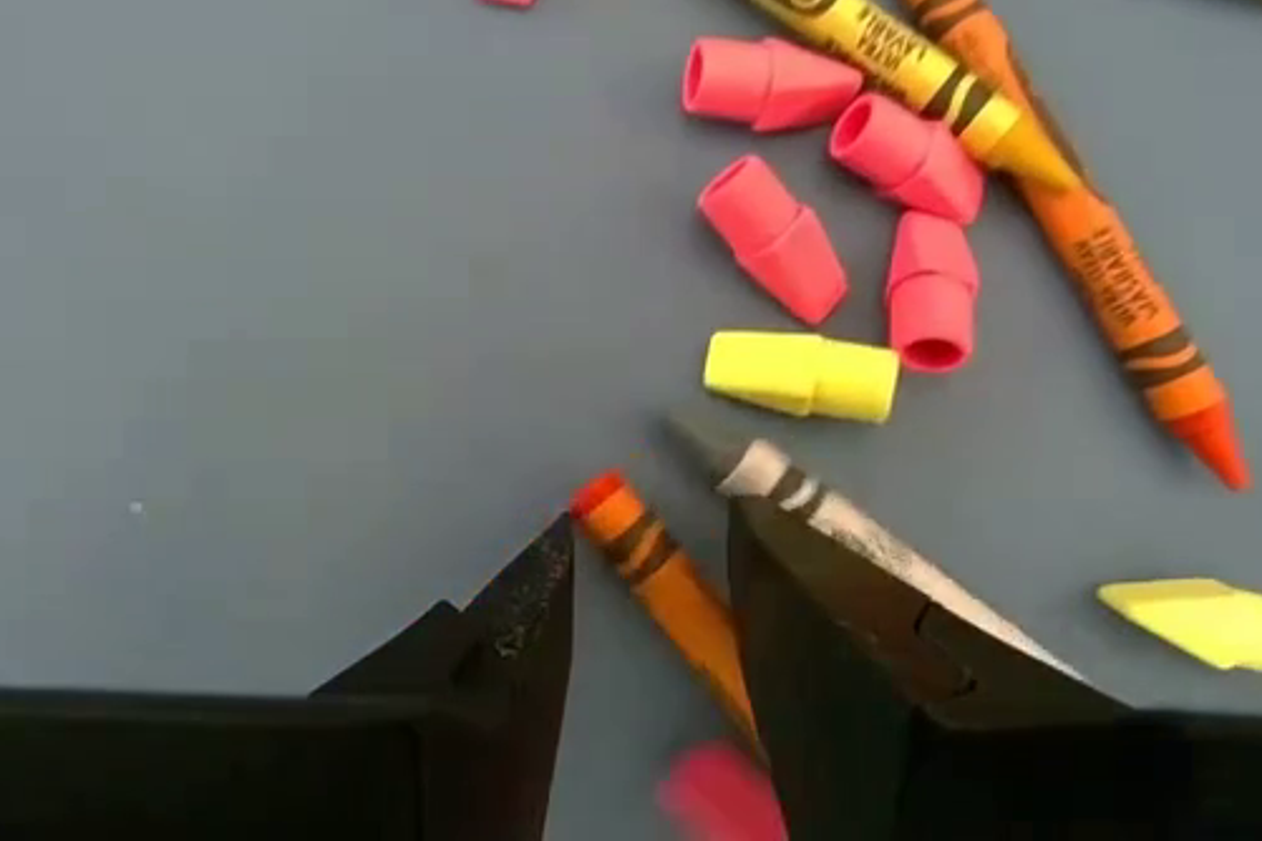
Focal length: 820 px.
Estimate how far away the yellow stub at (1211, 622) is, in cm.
11.1
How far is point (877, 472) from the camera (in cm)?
11.3
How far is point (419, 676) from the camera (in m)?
0.06
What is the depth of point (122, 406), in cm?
10.6
